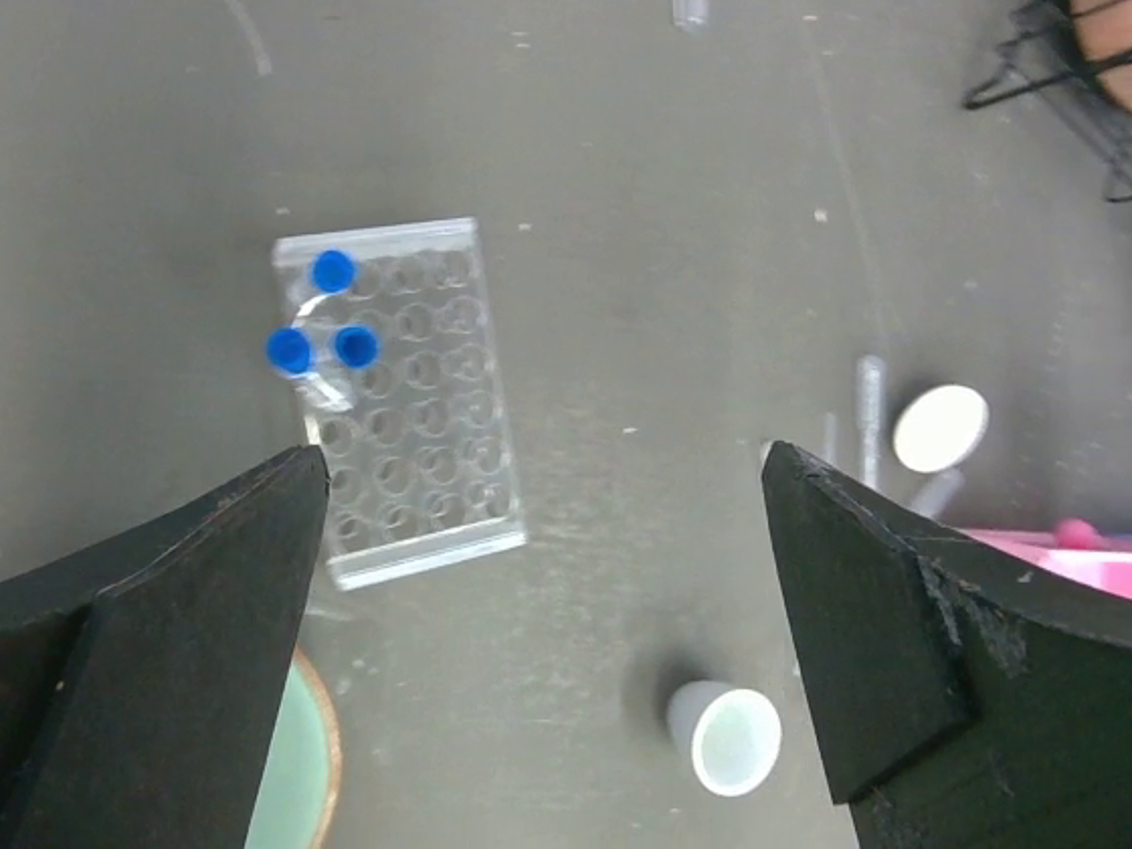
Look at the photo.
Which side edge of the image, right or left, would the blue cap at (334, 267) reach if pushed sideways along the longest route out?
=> Right.
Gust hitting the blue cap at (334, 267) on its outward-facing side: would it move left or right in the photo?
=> Right.
